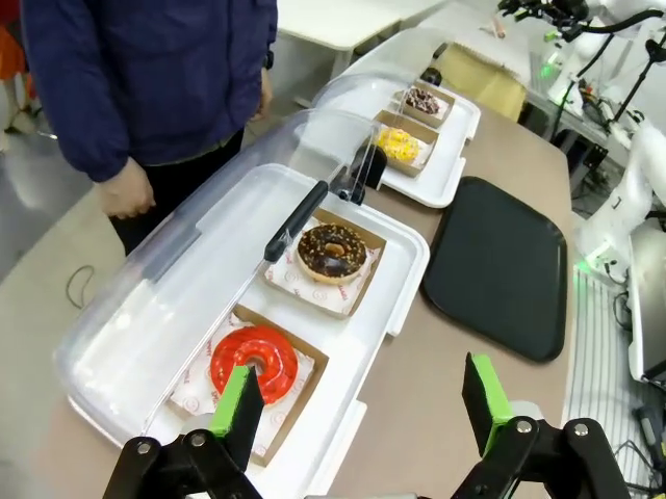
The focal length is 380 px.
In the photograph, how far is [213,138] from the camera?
0.631 m

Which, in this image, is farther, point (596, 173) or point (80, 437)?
point (596, 173)

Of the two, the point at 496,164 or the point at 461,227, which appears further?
the point at 496,164

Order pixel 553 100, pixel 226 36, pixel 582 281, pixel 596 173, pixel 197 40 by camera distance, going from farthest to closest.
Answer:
pixel 596 173 → pixel 553 100 → pixel 582 281 → pixel 226 36 → pixel 197 40

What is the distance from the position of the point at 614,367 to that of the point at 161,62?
3.595 ft

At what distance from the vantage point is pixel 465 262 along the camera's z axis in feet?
1.913

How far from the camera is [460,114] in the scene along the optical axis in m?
0.863

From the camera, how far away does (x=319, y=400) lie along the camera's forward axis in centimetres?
40.4

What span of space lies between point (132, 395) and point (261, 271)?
0.225 meters

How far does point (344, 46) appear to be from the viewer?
3.337ft

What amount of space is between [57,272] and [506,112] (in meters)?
1.940

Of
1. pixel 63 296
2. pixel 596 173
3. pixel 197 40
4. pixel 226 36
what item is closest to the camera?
pixel 197 40

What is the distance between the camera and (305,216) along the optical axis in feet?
0.990

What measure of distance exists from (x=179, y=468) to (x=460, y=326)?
0.478 metres

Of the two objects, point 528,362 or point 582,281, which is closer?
point 528,362

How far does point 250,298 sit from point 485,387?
390mm

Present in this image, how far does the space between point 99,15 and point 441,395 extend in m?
0.668

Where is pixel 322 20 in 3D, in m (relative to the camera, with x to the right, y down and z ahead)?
(-0.037, -0.810, 1.126)

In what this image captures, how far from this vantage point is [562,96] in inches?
57.54

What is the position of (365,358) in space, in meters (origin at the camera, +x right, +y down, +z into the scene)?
(0.040, 0.124, 0.443)

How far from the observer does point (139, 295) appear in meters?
0.417

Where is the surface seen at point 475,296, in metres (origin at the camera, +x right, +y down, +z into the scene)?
(0.217, 0.063, 0.545)

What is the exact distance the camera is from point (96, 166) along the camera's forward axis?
464 mm
